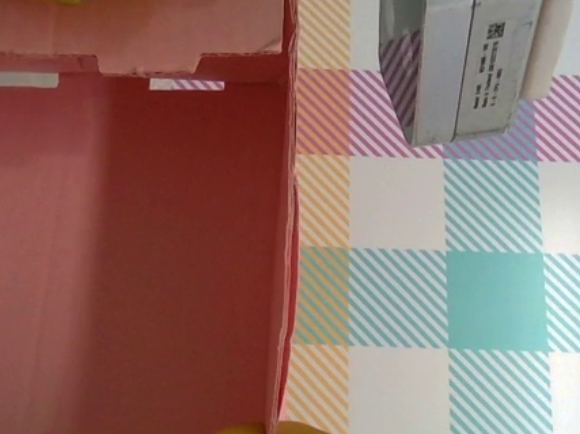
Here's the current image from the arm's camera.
Query: Which one's further back, the spot at (215, 209) or the spot at (303, 385)?
Result: That's the spot at (303, 385).
Query: Which one's further back, the spot at (481, 262) or the spot at (167, 240)?
Result: That's the spot at (481, 262).
Query: Estimate the distance between the camera and the spot at (194, 201). [millimetres]
Result: Roughly 147 mm from the viewpoint.
Query: How far away from the viewer does the spot at (133, 347) sit? [millimetres]
Result: The camera is 137 mm from the spot at (133, 347).
Query: The spot at (203, 212) — depth? [millimetres]
Result: I'd estimate 146 mm.
Query: How long would a straight line from the spot at (133, 347) to the spot at (167, 240) be? [millimetres]
Result: approx 30 mm
